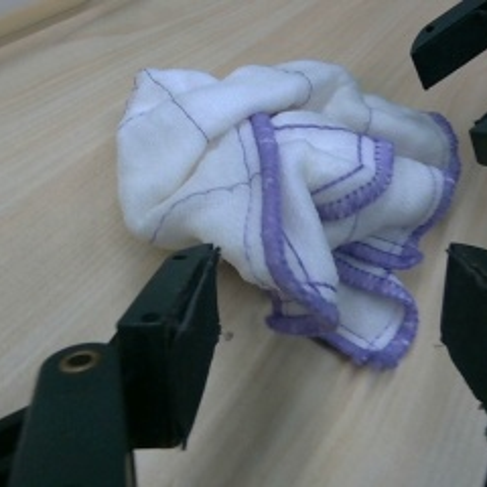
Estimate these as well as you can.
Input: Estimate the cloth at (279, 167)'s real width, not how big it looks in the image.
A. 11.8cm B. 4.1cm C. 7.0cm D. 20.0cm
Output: A
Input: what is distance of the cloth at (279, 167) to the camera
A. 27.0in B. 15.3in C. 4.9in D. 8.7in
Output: C
